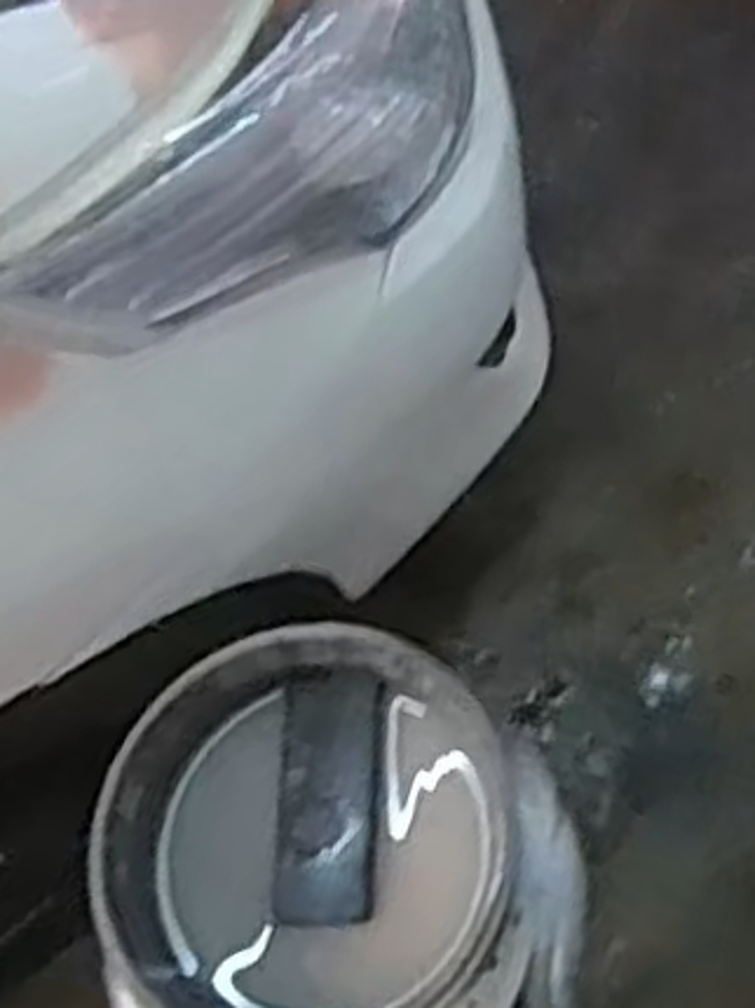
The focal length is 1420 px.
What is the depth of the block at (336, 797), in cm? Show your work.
Endpoints: (337, 669), (321, 929)
Physical size ≈ 16.1 cm
Apparent size = √((337 - 321)² + (929 - 669)²) = 260 px
Depth = focal length · physical size / apparent size = 1420 · 16.1 / 260 = 87.9 cm
